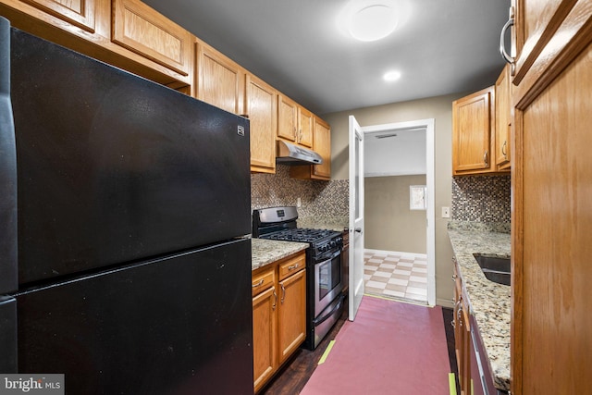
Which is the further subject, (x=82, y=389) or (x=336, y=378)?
(x=336, y=378)

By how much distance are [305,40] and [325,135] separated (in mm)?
1504

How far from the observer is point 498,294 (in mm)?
1033

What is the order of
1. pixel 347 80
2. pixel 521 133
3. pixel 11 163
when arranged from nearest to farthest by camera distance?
pixel 11 163 < pixel 521 133 < pixel 347 80

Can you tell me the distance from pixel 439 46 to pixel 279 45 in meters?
1.18

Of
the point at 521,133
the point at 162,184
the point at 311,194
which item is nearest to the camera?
the point at 521,133

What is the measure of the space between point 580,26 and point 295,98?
2.87 meters

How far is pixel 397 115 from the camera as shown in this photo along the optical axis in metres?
3.07

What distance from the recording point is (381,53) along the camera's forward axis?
1.99 metres

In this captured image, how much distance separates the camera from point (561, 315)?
15.1 inches

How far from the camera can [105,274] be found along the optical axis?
621 mm

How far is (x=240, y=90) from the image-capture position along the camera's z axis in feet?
6.12

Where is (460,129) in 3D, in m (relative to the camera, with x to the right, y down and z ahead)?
(1.56, -0.64, 2.44)

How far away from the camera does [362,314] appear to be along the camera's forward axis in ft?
9.02

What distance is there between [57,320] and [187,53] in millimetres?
1432

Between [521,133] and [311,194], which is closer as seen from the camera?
[521,133]

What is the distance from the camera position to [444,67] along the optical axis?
2213mm

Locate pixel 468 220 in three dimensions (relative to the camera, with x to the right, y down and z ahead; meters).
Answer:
(1.83, 0.24, 2.73)

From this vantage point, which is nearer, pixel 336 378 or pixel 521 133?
pixel 521 133

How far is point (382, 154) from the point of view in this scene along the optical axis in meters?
4.93

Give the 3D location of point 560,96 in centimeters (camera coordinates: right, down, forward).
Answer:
(40, -15, 39)

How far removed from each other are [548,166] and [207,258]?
0.89 m

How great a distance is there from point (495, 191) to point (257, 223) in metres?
2.40
